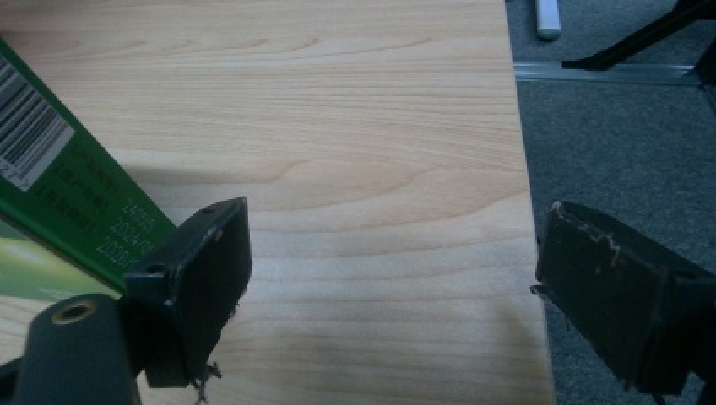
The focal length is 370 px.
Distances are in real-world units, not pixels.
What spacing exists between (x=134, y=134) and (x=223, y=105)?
0.149 ft

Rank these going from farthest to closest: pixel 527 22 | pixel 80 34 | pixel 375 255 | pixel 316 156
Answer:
pixel 527 22 > pixel 80 34 > pixel 316 156 > pixel 375 255

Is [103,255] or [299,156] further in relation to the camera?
[299,156]

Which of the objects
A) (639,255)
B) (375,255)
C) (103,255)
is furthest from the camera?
(375,255)

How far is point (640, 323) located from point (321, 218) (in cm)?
9.9

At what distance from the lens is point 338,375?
10.5 centimetres

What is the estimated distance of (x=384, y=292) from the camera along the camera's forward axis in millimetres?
119

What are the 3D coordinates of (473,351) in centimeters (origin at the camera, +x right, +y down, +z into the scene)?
(3.4, 4.3, 10.6)

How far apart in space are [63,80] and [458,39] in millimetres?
233

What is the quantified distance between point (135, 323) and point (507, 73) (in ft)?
0.603

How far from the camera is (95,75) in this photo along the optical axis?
21.8 centimetres

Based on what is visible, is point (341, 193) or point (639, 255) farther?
point (341, 193)

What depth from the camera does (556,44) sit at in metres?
1.196

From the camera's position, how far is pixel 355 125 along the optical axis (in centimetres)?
16.8

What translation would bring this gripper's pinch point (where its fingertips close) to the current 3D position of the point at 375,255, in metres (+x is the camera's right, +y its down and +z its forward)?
(-0.002, 0.012, 0.015)

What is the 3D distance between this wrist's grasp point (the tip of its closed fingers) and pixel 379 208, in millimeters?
27

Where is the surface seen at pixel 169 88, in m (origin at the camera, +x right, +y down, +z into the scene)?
(-0.103, -0.063, 0.201)

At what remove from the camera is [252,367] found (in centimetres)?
10.9

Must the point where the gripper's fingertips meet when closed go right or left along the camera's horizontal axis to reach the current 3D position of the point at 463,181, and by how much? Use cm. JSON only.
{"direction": "right", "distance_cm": 3.3}

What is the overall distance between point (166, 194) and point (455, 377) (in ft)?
0.427

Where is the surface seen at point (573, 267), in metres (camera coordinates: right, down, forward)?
(0.047, 0.014, 0.080)

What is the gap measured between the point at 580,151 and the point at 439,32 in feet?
2.920

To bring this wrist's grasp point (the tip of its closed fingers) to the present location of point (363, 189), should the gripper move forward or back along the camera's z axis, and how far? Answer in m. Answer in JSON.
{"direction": "forward", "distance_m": 0.033}

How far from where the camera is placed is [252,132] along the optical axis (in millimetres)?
172

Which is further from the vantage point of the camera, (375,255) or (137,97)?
(137,97)

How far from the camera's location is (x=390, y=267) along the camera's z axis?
0.407 ft

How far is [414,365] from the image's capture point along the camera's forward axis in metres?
0.105
